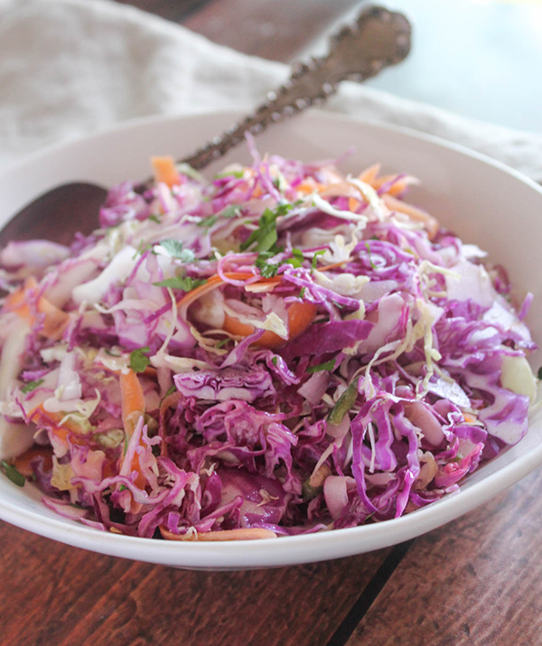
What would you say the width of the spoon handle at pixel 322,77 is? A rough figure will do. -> 2 cm
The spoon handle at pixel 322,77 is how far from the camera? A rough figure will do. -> 48 cm
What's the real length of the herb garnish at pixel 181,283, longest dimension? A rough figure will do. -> 2 cm
